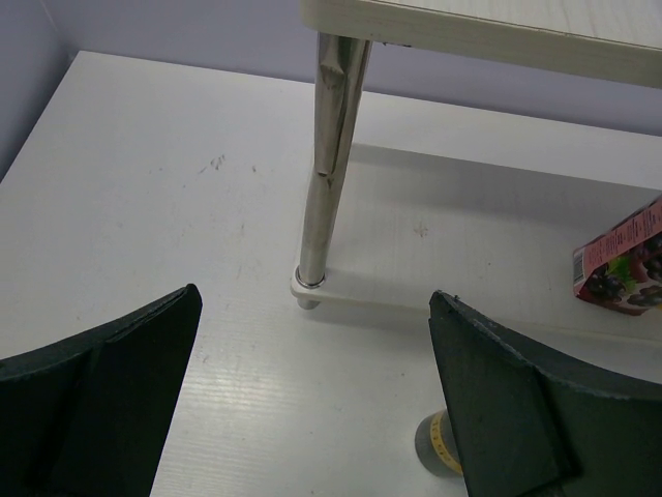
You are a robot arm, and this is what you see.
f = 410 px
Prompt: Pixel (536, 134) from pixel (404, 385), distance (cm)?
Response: 43.1 centimeters

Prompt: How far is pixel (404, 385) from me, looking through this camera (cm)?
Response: 42.1 centimeters

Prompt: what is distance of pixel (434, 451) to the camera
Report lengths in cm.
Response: 34.0 centimeters

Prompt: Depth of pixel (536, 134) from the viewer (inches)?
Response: 23.7 inches

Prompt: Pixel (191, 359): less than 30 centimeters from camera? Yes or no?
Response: No

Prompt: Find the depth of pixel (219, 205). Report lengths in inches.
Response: 19.6 inches

